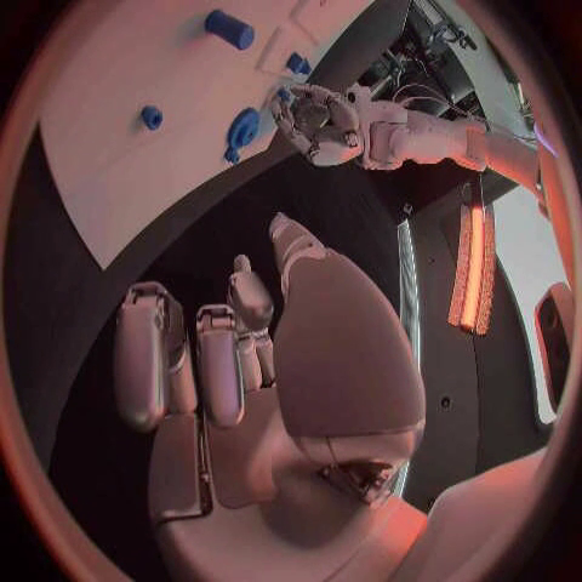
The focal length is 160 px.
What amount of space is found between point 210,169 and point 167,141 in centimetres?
11.8

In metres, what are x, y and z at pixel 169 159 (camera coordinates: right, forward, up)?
(-0.131, 0.131, 0.118)

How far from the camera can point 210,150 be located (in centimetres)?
18.8

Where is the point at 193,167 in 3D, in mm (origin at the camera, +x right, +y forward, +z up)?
(-131, 182, 138)

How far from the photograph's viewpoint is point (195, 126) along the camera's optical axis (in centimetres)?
13.0

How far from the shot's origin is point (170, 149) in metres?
0.123

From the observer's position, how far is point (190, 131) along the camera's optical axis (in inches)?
5.12

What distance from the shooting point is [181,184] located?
18.3 cm

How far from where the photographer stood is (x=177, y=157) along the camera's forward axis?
5.55 inches

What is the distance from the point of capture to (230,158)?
230 mm

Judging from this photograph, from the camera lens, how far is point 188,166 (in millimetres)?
172

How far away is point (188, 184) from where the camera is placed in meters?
0.199

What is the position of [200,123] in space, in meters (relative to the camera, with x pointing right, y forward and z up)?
(-0.097, 0.132, 0.152)
